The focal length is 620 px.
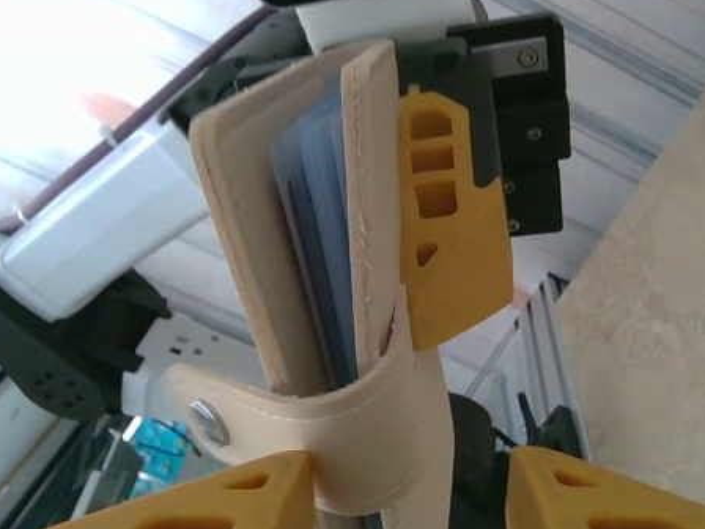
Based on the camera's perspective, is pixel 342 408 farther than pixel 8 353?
No

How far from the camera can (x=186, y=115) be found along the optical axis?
0.28 m

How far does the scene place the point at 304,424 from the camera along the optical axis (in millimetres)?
91

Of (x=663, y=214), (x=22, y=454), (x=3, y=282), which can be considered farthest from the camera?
(x=22, y=454)

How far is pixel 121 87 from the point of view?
699 mm

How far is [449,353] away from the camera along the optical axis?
80.2cm

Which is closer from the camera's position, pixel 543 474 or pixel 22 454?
pixel 543 474

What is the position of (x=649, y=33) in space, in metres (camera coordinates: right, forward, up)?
(0.287, 0.570, 0.224)

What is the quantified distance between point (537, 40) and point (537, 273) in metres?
0.57

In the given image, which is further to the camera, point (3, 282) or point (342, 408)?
point (3, 282)

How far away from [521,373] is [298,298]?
0.63m

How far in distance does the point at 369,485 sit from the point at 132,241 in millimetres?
281

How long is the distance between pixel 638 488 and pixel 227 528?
5.0cm

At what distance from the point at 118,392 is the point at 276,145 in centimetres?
37.1

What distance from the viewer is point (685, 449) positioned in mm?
377

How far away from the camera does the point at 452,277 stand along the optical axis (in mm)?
135

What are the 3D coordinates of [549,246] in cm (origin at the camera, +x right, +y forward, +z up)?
(22.8, 69.9, 2.1)

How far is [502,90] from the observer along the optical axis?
18.5 cm

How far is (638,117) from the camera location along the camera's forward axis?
609 mm

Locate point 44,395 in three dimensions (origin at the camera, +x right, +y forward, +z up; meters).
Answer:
(-0.198, 0.421, -0.085)

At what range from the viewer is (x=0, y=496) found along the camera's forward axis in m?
3.62

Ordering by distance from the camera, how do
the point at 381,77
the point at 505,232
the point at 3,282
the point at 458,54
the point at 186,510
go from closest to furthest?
the point at 186,510 → the point at 381,77 → the point at 505,232 → the point at 458,54 → the point at 3,282

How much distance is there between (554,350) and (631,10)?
0.34 meters
